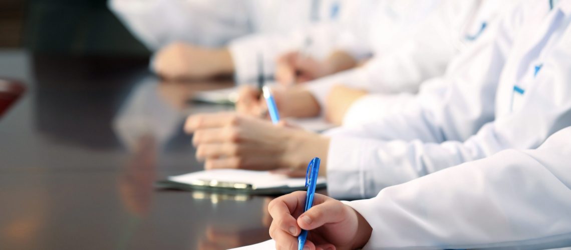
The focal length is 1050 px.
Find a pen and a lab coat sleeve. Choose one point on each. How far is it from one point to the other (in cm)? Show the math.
Pen: at (260, 72), depth ≈ 294.0 cm
Lab coat sleeve: at (278, 47), depth ≈ 298.8 cm
Difference in the image plane ≈ 8.9 cm
Depth difference = 298.8 - 294.0 = 4.8 cm
Straight-line distance = sqrt(difference in the image plane^2 + depth difference^2) = sqrt(8.9^2 + 4.8^2) = 10.1 cm
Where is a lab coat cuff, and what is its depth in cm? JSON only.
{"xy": [346, 168], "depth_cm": 155.5}
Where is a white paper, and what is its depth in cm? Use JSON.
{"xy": [244, 178], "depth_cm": 161.4}
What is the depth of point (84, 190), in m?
1.57
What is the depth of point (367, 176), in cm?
155.0
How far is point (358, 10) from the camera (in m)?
3.08
